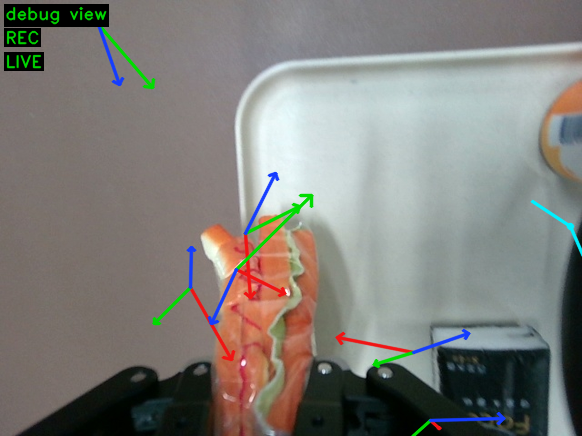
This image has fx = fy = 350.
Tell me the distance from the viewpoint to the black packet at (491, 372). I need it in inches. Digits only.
6.9
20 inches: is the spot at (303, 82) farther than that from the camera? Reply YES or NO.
NO
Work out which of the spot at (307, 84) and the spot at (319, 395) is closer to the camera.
spot at (319, 395)
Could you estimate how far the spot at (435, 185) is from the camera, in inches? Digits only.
7.2
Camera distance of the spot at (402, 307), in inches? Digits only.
8.0
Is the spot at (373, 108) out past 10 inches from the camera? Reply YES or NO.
NO
